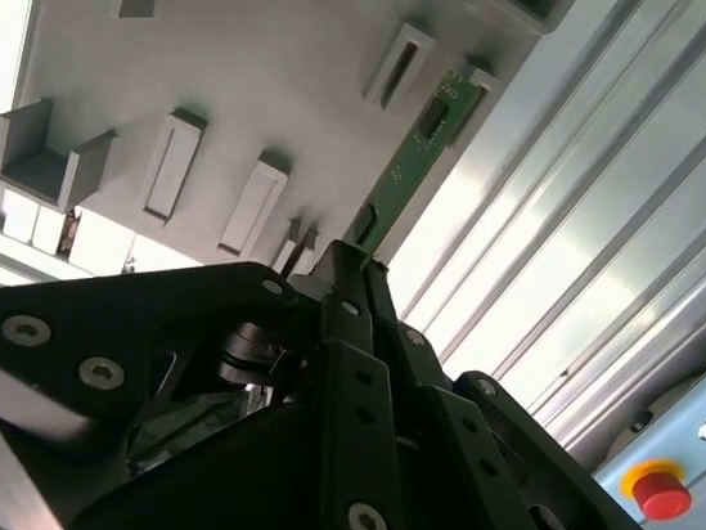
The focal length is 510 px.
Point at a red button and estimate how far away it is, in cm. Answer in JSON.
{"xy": [660, 494], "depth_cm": 29.9}
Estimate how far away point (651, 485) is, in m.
0.30
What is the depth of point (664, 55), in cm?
23.4
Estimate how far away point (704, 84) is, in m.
0.24
